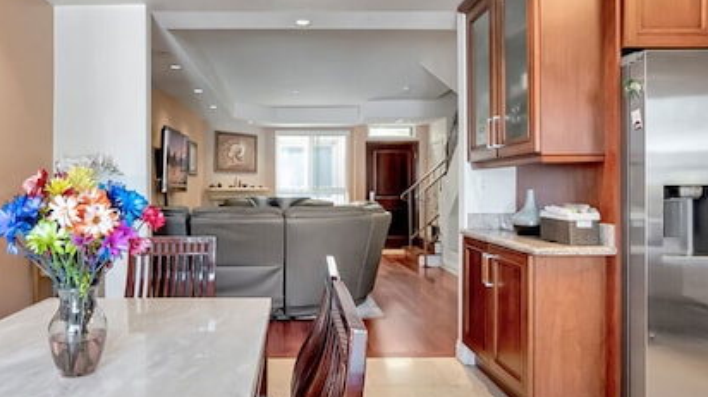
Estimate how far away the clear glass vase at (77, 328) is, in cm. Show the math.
Endpoints: (75, 288), (75, 377)
Actual size ≈ 20.6 cm
Size in the image = 377 − 288 = 89 px
Focal length ≈ 520 px
Distance from the camera = focal length × actual size / size in the image = 520 × 20.6 / 89 = 120.4 cm
